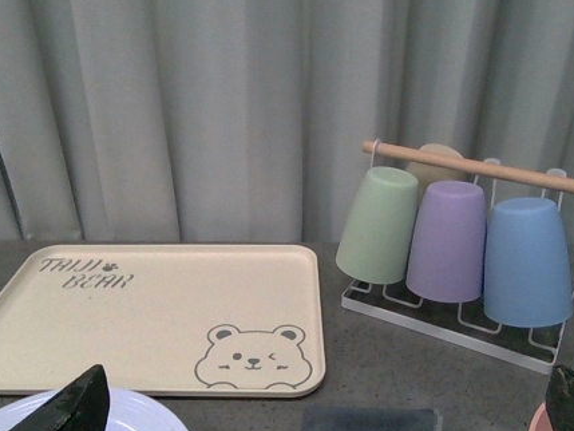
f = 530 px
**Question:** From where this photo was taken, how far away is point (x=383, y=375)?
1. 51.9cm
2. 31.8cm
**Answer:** 1.

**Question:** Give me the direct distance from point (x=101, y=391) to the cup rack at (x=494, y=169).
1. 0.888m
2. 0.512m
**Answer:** 2.

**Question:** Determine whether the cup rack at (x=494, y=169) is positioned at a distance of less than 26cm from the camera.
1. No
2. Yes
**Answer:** 1.

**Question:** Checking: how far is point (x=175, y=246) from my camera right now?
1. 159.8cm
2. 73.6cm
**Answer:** 2.

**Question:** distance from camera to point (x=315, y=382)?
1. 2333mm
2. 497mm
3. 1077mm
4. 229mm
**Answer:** 2.

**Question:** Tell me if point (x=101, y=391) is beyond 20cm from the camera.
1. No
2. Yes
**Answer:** 1.

